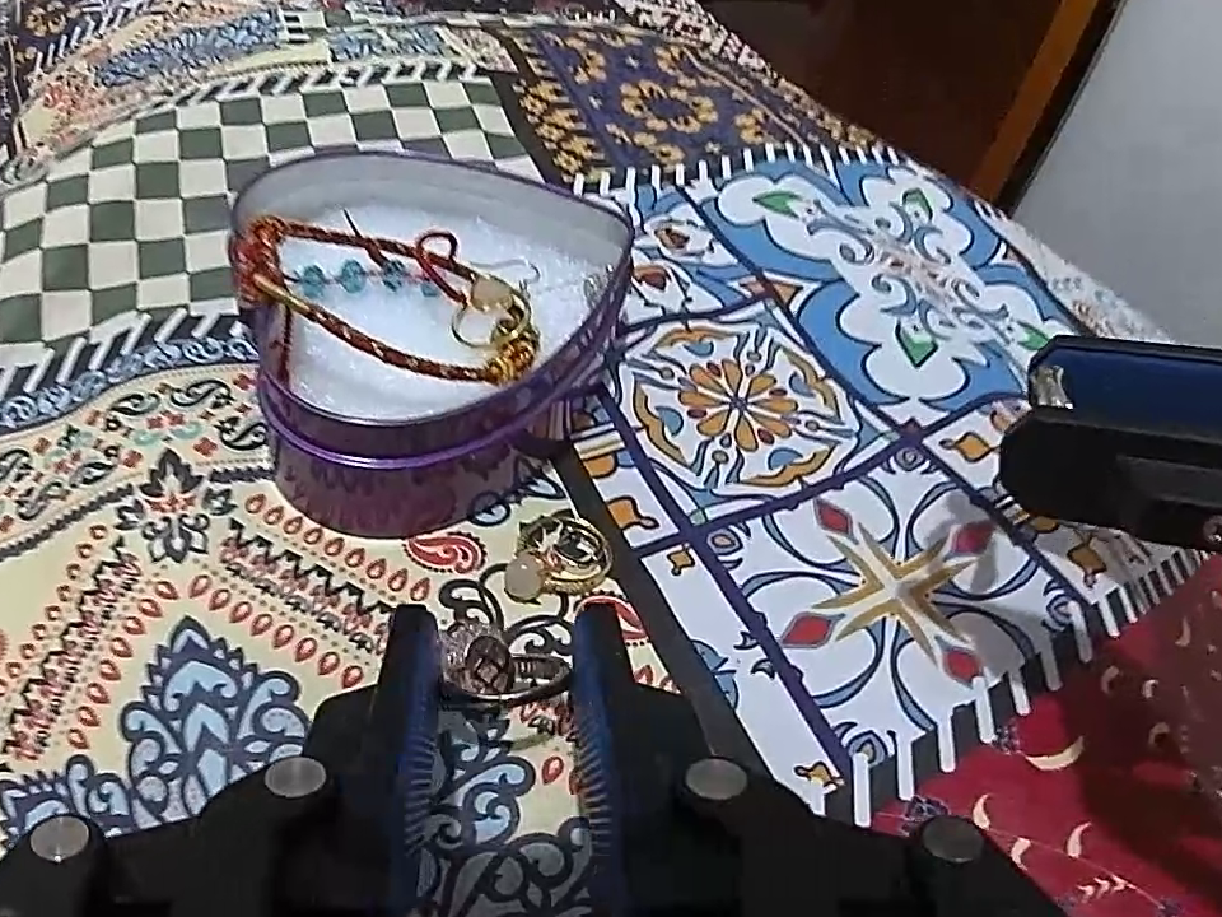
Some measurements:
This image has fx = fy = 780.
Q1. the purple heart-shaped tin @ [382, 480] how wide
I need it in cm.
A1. Around 7.6 cm, I'd say.

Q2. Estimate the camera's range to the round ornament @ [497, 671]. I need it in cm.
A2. Somewhere near 14.3 cm.

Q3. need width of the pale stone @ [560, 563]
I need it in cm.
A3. It measures about 2.1 cm.

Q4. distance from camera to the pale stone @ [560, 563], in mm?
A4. 161 mm, roughly.

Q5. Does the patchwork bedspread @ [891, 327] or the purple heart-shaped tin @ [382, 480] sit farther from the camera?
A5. My answer is the patchwork bedspread.

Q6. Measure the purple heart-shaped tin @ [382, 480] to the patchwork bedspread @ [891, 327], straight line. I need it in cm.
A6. Somewhere around 15.7 cm.

